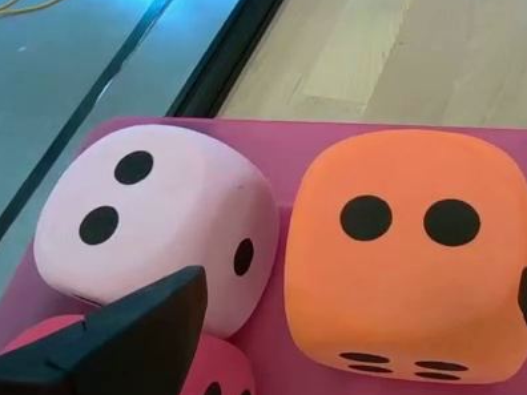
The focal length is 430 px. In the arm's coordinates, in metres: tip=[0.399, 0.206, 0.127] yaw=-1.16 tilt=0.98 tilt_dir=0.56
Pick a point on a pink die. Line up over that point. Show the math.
Pink die: pixel (161, 204)
Going straight down, the gripper lands at: (368, 319)
Error right in the image ≈ -0.076 m
Error up in the image ≈ 0.051 m
Image right, in the arm's axes = (cos(yaw), sin(yaw)) = (cos(-1.16), sin(-1.16)) = (0.399, -0.917)
Image up, in the arm's axes = (-sin(yaw), cos(yaw)) = (0.917, 0.399)
Move = error right × image right + error up × image up = -0.076 × (0.399, -0.917) + 0.051 × (0.917, 0.399) = (0.016, 0.090) m
Target = tip + move = (0.399, 0.206) + (0.016, 0.090) = (0.415, 0.296) m
Length of the move = √(0.016² + 0.090²) = 0.091 m
Lined up already (within 0.02 m)? 0.091 ≥ 0.02, so no
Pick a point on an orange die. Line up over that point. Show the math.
Orange die: pixel (413, 233)
Going straight down, the gripper lands at: (368, 319)
Error right in the image ≈ 0.016 m
Error up in the image ≈ 0.026 m
Image right, in the arm's axes = (cos(yaw), sin(yaw)) = (cos(-1.16), sin(-1.16)) = (0.399, -0.917)
Image up, in the arm's axes = (-sin(yaw), cos(yaw)) = (0.917, 0.399)
Move = error right × image right + error up × image up = 0.016 × (0.399, -0.917) + 0.026 × (0.917, 0.399) = (0.030, -0.004) m
Target = tip + move = (0.399, 0.206) + (0.030, -0.004) = (0.429, 0.202) m
Length of the move = √(0.030² + (-0.004)²) = 0.030 m
Lined up already (within 0.02 m)? 0.030 ≥ 0.02, so no
